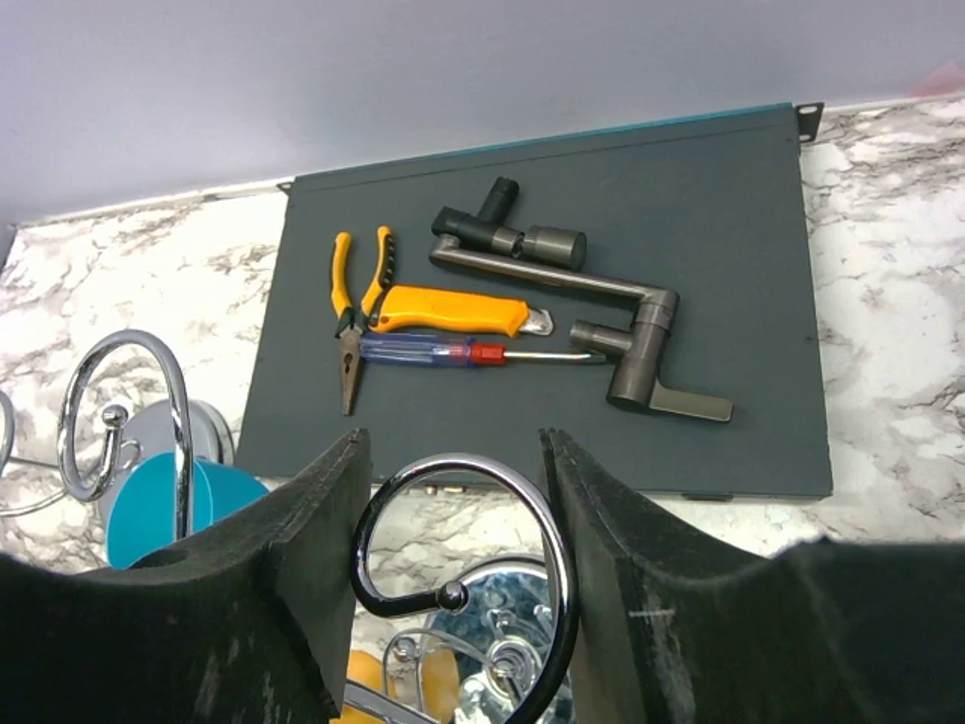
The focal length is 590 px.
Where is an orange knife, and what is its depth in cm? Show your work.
Location: (453, 314)
Edge pixels: (374, 308), (548, 314)
Apparent size = sqrt((548 - 374)**2 + (314 - 308)**2) = 174 px
Physical size ~ 13.9 cm
Distance = focal length * physical size / apparent size = 590 * 13.9 / 174 = 47.1 cm
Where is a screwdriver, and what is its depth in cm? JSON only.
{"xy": [466, 350], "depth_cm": 43.5}
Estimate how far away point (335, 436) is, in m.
0.471
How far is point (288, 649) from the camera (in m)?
0.079
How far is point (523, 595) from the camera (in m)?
0.411
